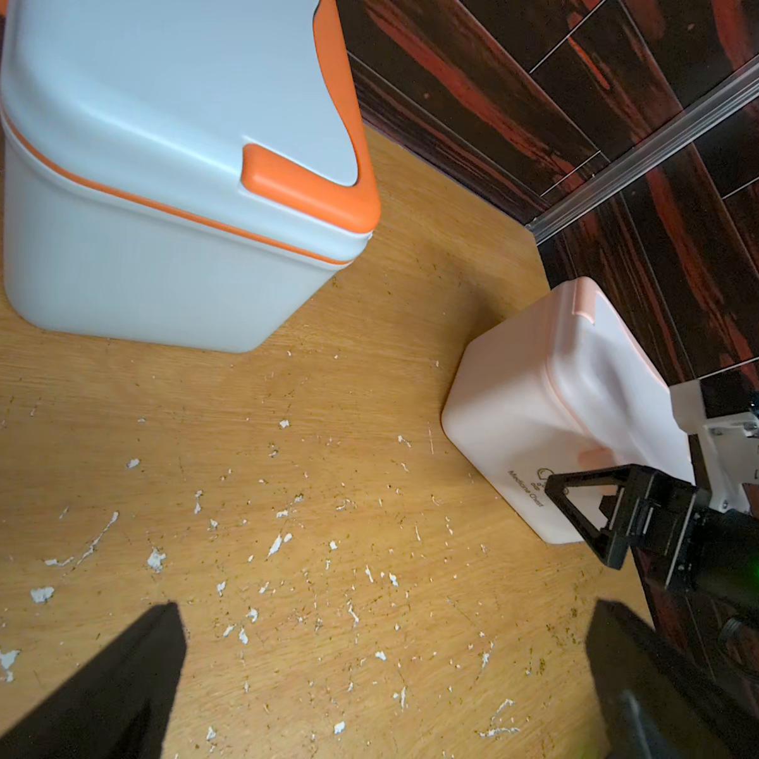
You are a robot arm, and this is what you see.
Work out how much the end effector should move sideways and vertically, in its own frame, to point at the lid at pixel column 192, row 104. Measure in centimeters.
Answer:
left 7 cm, up 10 cm
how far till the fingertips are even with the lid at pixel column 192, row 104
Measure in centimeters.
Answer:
around 13 cm
